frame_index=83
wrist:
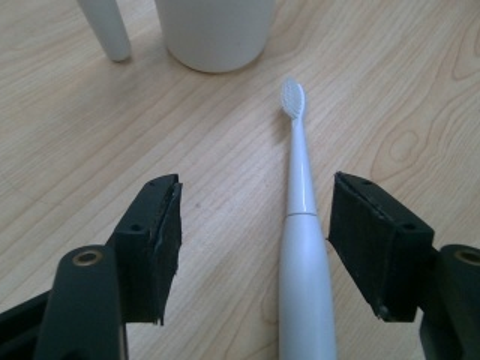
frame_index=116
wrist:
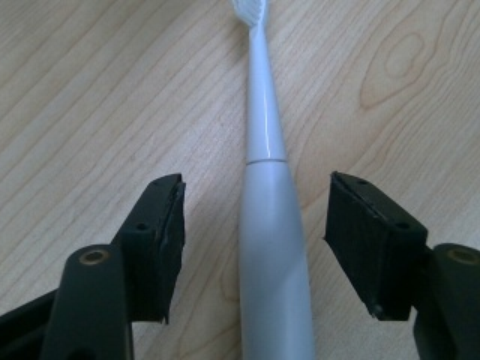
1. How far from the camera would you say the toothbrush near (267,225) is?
0.110 m.
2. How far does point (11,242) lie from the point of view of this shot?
0.125 m.
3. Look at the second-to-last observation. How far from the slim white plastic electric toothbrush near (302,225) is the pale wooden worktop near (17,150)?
0.168 m.
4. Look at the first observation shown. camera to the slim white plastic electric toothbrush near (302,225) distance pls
0.158 m.
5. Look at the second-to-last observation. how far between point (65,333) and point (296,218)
0.125 m.
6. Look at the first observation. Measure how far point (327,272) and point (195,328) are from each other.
0.069 m.
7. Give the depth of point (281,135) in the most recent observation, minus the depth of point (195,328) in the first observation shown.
-0.032 m.
